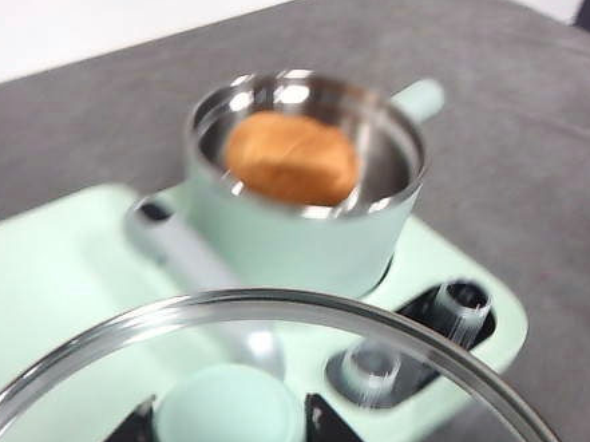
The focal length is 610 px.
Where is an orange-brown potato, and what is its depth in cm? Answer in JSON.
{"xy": [292, 158], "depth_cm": 39.1}
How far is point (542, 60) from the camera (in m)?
0.787
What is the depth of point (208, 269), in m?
0.333
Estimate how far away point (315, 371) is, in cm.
37.1
